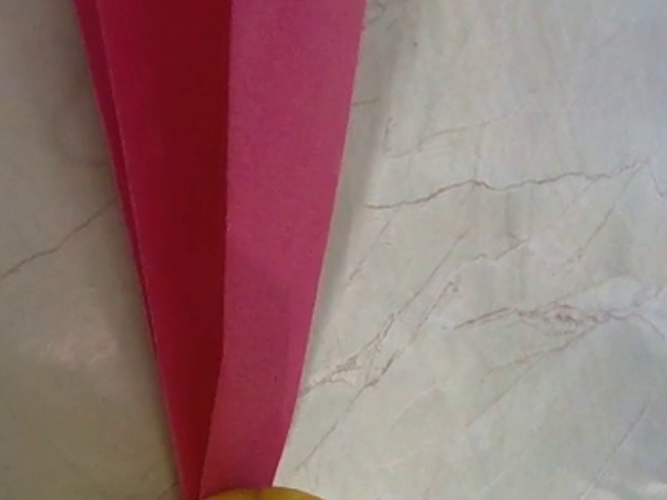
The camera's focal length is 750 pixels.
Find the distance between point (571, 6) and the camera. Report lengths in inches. Point (571, 6) sits about 5.6 in away.
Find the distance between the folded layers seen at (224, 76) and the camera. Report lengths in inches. The folded layers seen at (224, 76) sits about 3.1 in away.
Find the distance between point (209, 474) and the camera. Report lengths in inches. Point (209, 474) sits about 3.4 in away.
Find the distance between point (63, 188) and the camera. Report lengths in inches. Point (63, 188) sits about 2.7 in away.
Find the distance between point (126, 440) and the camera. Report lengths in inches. Point (126, 440) sits about 3.1 in away.
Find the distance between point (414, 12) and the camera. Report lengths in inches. Point (414, 12) sits about 4.2 in away.
